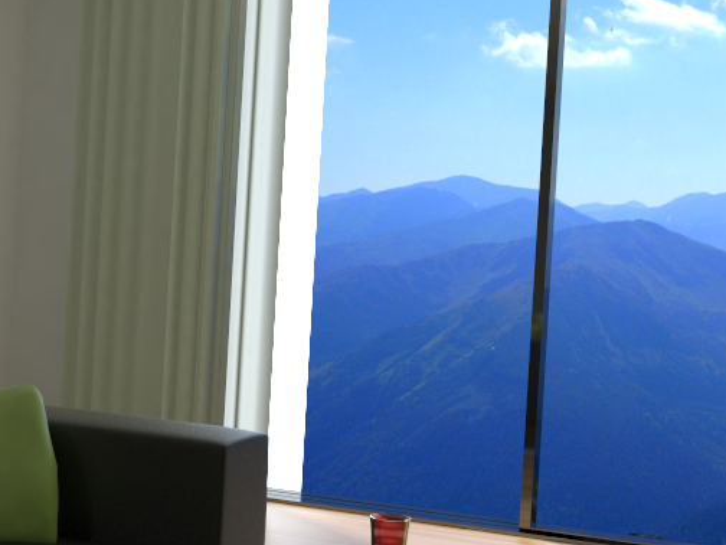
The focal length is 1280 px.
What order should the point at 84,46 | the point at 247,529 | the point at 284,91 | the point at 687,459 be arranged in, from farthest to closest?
1. the point at 687,459
2. the point at 84,46
3. the point at 284,91
4. the point at 247,529

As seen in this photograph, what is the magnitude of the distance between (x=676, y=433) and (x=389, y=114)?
3.64 metres

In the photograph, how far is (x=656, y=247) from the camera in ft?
35.7

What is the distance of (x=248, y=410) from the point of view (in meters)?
5.23

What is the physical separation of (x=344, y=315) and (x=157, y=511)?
8223 mm

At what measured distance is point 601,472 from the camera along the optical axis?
11.0m

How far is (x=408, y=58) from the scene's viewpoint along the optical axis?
36.6ft

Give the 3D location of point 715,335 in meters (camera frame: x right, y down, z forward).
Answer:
(2.92, 0.52, 10.75)

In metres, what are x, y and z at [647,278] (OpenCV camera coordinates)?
(2.40, 0.05, 10.91)

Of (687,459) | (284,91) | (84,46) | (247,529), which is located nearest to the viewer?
(247,529)

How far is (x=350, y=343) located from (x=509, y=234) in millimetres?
1672

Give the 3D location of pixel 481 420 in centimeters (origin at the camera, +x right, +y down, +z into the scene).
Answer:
(103, 129, 1119)

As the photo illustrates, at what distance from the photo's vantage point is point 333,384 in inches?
437

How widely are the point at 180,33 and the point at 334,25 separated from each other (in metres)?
5.81

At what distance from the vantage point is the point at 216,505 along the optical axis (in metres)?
2.84

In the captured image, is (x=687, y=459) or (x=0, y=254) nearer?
(x=0, y=254)

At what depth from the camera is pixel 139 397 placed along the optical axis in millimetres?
5403

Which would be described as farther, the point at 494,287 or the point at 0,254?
the point at 494,287

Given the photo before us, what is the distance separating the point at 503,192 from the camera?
11154 mm

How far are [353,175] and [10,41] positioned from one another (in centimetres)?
562

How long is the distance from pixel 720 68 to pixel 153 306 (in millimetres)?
6835

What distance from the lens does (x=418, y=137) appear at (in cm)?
1117
